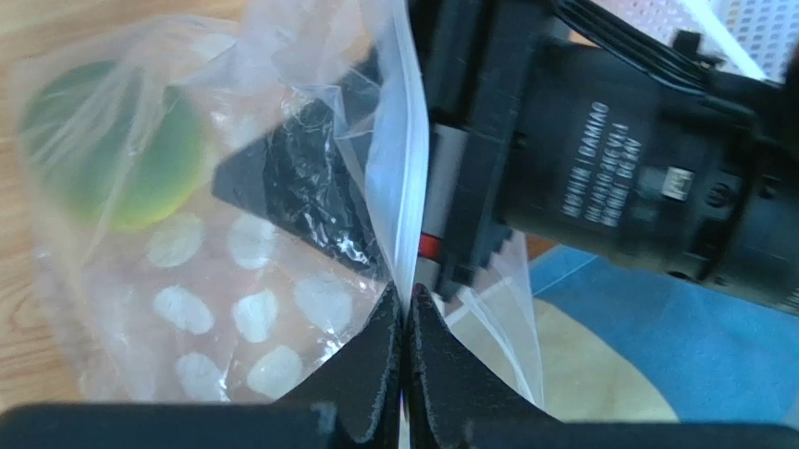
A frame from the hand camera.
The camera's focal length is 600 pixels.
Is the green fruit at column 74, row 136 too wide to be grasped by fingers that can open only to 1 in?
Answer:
Yes.
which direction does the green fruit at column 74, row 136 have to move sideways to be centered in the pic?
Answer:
Right.
